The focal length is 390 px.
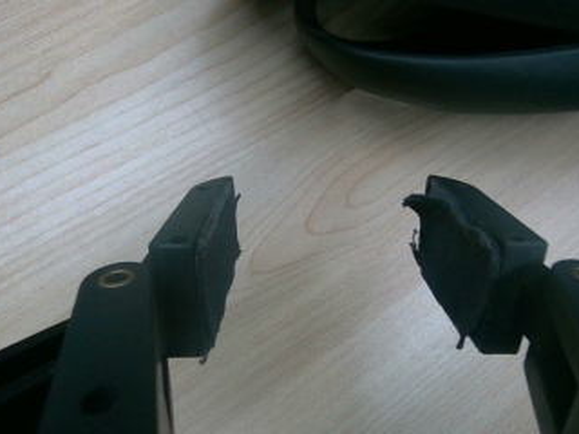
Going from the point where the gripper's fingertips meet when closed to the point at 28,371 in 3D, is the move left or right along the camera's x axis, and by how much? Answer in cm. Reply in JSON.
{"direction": "left", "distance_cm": 5.5}

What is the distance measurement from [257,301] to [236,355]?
23 mm

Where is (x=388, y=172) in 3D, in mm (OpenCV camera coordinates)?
(46, -20, 179)

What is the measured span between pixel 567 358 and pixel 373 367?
106mm

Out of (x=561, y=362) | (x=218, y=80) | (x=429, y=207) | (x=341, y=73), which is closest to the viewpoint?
(x=561, y=362)

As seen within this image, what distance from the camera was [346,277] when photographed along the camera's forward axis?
6.63 inches

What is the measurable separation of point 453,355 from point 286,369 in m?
0.07

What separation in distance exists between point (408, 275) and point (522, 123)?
0.315ft

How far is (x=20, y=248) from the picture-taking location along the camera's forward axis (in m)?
0.17

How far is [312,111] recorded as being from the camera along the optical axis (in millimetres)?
186

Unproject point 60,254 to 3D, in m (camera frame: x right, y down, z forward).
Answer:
(-0.096, 0.016, 0.168)

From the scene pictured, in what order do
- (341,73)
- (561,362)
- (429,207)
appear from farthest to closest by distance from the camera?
(341,73) → (429,207) → (561,362)

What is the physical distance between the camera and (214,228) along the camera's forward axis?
88 mm

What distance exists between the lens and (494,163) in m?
0.18

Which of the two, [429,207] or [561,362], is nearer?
[561,362]

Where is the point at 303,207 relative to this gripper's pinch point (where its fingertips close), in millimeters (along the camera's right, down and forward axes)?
(-3, 0, 68)

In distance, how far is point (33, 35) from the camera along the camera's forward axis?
19.1cm

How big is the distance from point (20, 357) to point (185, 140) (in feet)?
0.41

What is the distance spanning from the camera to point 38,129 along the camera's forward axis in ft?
0.59

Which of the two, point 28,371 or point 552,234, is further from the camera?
point 552,234

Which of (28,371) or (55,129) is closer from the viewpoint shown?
(28,371)

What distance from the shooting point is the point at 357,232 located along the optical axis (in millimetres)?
173

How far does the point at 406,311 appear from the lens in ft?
0.54

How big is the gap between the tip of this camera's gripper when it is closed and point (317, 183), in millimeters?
71

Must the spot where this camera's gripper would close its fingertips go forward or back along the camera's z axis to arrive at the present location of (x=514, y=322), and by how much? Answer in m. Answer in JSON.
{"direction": "back", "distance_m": 0.028}

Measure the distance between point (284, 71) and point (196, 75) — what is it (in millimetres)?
42

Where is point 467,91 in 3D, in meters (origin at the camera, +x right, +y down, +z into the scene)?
(0.066, -0.046, 0.142)
